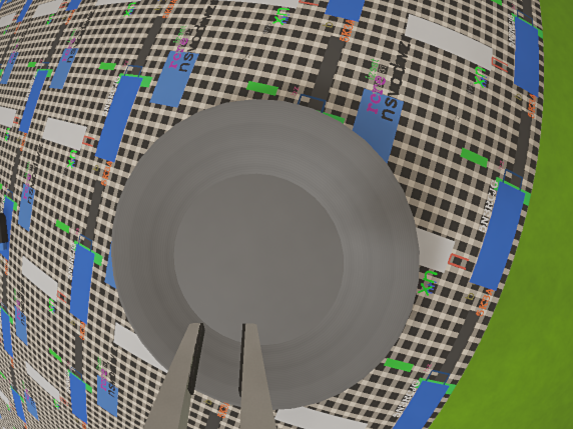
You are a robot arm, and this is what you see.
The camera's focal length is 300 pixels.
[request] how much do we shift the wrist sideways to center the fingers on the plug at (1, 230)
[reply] 30.6 centimeters to the left
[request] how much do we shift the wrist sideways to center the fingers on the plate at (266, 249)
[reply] 2.2 centimeters to the right
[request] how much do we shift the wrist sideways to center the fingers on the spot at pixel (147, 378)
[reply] 9.2 centimeters to the left
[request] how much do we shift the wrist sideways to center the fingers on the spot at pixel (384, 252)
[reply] 9.4 centimeters to the right
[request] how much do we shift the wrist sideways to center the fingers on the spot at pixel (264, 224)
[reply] 2.1 centimeters to the right
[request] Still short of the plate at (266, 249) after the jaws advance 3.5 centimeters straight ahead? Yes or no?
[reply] yes
